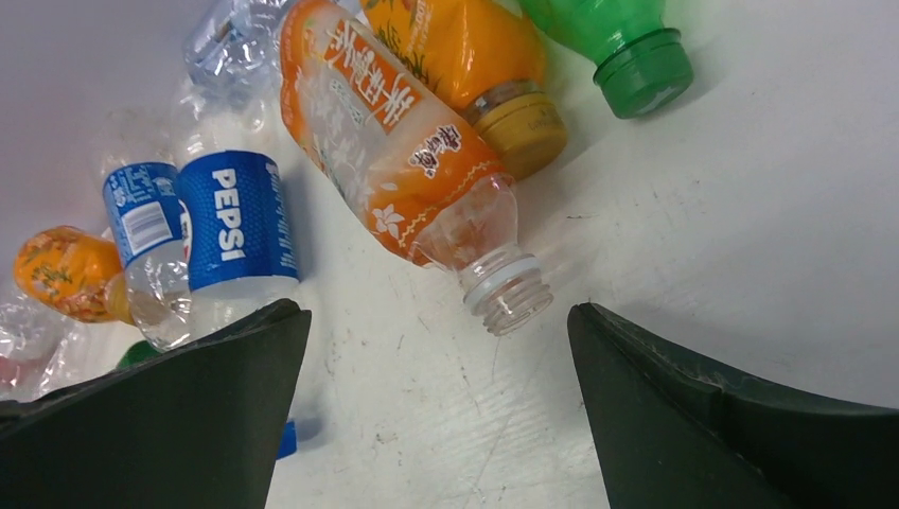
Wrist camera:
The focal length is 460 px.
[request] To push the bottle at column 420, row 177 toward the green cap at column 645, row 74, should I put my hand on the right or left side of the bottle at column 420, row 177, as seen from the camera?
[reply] left
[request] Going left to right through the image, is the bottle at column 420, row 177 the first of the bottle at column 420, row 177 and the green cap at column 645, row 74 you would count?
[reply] yes
